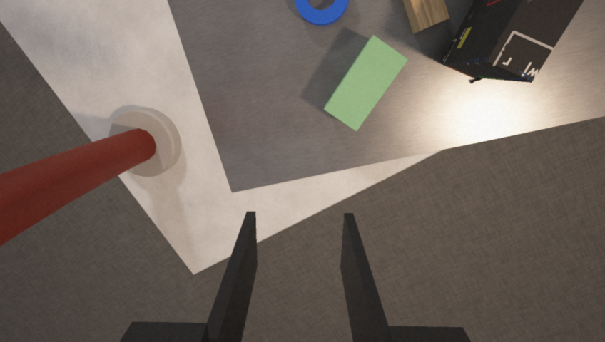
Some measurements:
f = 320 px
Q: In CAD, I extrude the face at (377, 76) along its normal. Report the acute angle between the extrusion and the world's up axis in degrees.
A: 0
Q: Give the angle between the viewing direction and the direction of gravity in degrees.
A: 19
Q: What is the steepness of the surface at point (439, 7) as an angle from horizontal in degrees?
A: 0
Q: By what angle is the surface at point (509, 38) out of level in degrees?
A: 0
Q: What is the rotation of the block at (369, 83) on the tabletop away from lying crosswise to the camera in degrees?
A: 57
